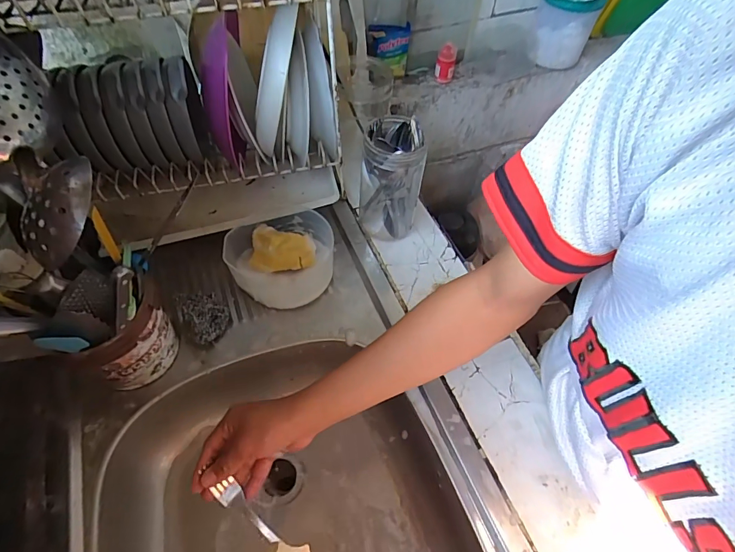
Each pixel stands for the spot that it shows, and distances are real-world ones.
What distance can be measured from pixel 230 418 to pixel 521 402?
1.166 feet

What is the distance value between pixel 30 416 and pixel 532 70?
3.862 ft

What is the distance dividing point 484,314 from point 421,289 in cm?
23.0

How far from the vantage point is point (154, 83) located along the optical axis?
0.515 meters

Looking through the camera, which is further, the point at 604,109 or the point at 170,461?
the point at 170,461

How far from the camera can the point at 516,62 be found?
1041mm

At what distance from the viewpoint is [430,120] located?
1009 mm

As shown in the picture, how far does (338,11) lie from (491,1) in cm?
37.9

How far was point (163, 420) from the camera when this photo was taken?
52.8 cm

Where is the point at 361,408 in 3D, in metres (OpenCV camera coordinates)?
(-0.006, 0.139, 0.431)

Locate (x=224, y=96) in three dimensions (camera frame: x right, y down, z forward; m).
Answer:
(-0.194, -0.244, 0.559)

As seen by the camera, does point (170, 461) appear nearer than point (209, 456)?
No

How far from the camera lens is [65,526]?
43.7 centimetres

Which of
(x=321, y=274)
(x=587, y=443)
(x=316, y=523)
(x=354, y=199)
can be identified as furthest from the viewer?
(x=354, y=199)

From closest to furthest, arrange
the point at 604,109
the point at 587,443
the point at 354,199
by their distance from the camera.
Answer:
the point at 604,109, the point at 587,443, the point at 354,199

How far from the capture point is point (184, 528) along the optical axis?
54.0 cm

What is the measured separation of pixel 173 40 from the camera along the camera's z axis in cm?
78.2

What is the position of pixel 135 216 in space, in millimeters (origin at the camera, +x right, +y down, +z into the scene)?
(-380, -97, 675)

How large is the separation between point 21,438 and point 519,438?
1.882ft

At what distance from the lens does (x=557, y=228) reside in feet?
0.956

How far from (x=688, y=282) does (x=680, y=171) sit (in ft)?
0.183

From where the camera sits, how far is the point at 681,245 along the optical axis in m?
0.206

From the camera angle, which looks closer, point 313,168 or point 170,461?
point 170,461
